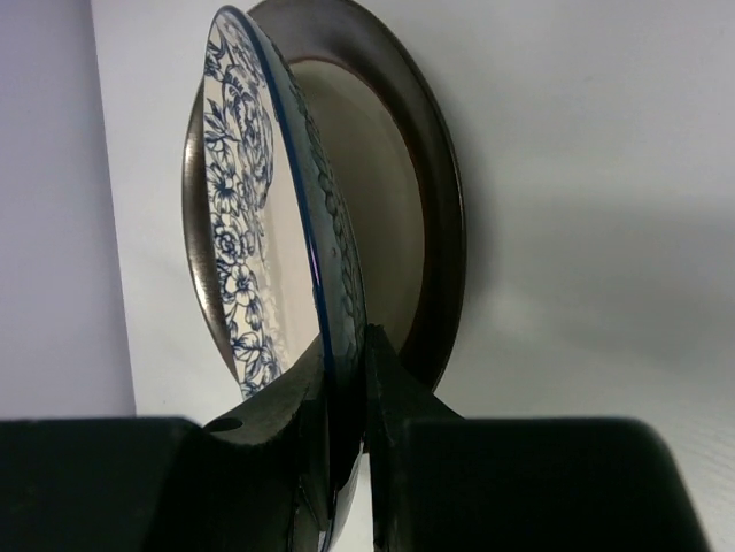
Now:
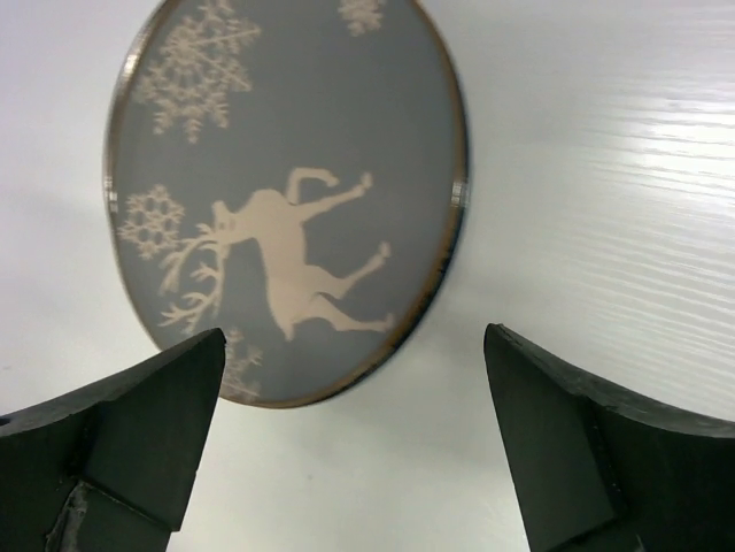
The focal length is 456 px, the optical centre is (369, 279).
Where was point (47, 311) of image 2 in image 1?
[196, 346]
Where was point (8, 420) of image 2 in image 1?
on the gripper
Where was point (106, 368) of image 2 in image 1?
[236, 400]
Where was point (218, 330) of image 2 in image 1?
on the gripper
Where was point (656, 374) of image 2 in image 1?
out of view
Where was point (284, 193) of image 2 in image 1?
hidden
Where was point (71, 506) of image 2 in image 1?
on the gripper
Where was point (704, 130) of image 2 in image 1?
out of view
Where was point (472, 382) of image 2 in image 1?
hidden
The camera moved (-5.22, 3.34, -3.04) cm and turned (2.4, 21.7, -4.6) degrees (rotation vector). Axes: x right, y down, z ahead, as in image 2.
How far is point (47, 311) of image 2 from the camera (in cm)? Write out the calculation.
Match in image 1: (196, 346)
Lens distortion: small
Corrected for the turn = (196, 346) rotated by (-2.4, -21.7, 4.6) degrees = (-59, 360)
Disparity in x = -59 − 47 = -106 px
Pixels from centre = -59 − 369 = -428 px
Depth = (focal length × move right − pixels from centre × move ahead) / disparity = (456 × (-5.22) − (-428) × (-3.04)) / (-106) = (-2380.32 − 1301.12) / (-106) = -3681.44 / (-106) = 34.7 cm
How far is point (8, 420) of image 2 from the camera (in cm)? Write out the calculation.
Match in image 1: it moves with the camera, so can't triangulate
Depth by eye ≈ 7.8 cm
